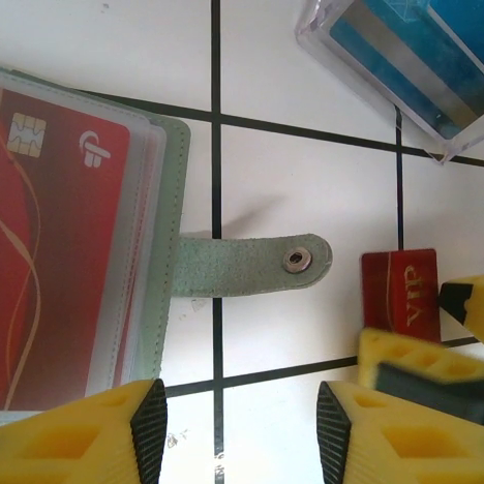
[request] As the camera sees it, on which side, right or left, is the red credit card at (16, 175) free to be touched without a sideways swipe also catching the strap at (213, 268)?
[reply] left
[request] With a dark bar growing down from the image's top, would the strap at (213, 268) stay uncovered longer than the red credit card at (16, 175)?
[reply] yes
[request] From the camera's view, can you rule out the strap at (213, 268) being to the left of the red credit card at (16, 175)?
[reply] yes
